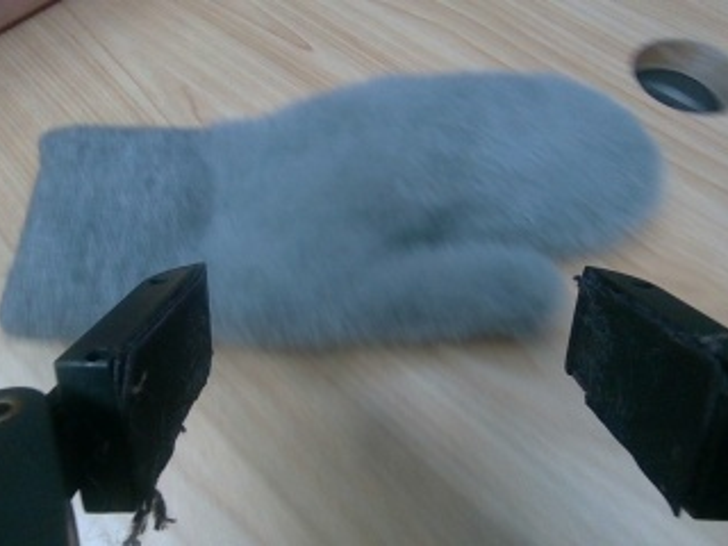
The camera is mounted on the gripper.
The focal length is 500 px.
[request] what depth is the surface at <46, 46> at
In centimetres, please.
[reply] 23.3 centimetres
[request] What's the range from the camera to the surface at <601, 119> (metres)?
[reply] 0.196 metres
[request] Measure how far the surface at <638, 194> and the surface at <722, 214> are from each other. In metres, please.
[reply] 0.038 metres
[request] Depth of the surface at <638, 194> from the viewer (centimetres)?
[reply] 18.9 centimetres
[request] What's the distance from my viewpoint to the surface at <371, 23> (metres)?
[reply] 0.247 metres
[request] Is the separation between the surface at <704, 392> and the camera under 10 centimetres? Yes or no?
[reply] Yes
